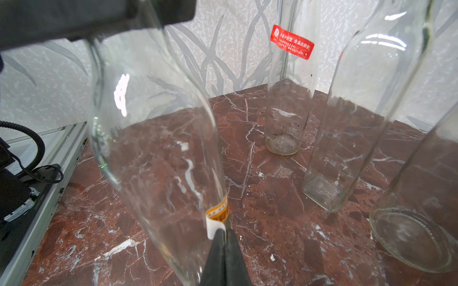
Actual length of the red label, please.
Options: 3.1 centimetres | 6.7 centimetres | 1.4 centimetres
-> 6.7 centimetres
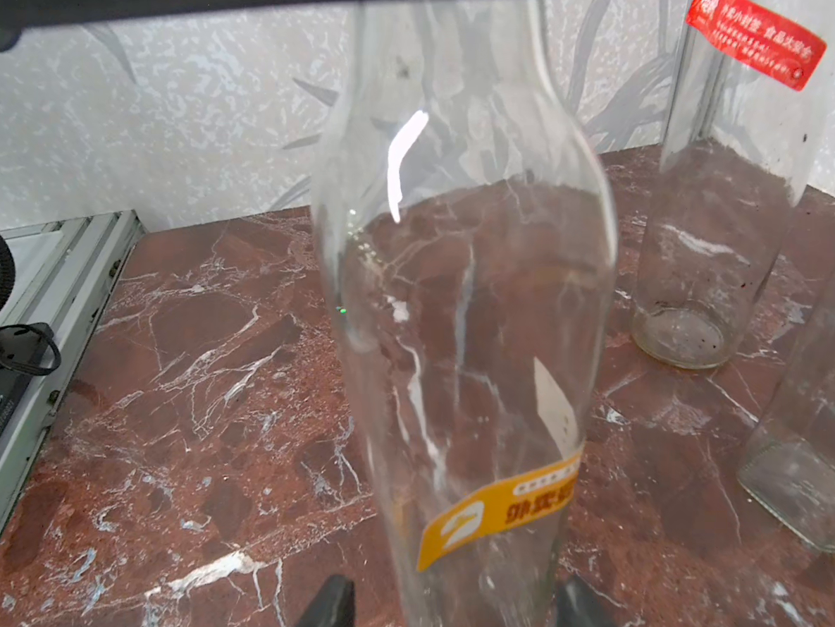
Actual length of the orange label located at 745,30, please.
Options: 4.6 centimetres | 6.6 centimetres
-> 6.6 centimetres
